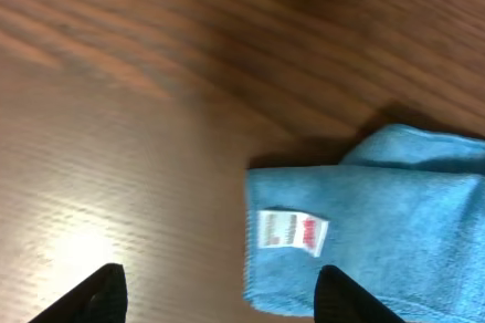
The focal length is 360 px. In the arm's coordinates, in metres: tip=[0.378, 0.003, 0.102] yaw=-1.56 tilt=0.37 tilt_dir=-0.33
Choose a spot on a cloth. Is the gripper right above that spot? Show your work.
Cloth: pixel (449, 239)
Where the gripper would land: (190, 191)
Error right in the picture ≈ 0.150 m
Error up in the picture ≈ -0.026 m
Picture right, in the arm's axes = (cos(yaw), sin(yaw)) = (cos(-1.56), sin(-1.56)) = (0.011, -1.000)
Picture up, in the arm's axes = (-sin(yaw), cos(yaw)) = (1.000, 0.011)
Move = error right × picture right + error up × picture up = 0.150 × (0.011, -1.000) + (-0.026) × (1.000, 0.011) = (-0.024, -0.150) m
Goal = tip + move = (0.378, 0.003) + (-0.024, -0.150) = (0.354, -0.147) m
Length of the move = √((-0.024)² + (-0.150)²) = 0.152 m
Lined up (within 0.02 m)? 0.152 ≥ 0.02, so no
